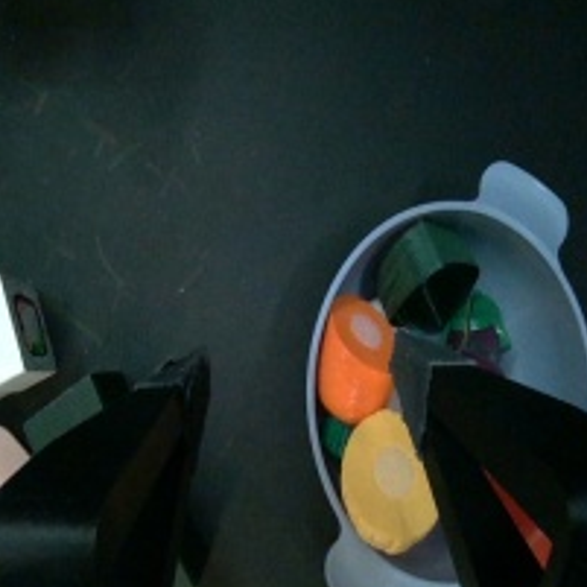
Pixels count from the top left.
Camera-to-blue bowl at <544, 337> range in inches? 8.0 inches
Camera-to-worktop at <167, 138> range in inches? 9.7 inches
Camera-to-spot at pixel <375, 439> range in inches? 6.8 inches
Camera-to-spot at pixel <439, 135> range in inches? 9.7 inches
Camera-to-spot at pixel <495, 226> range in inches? 7.6 inches
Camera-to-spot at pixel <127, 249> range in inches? 9.5 inches
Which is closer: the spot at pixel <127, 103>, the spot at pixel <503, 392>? the spot at pixel <503, 392>
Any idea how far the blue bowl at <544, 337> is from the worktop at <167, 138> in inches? 7.8 inches
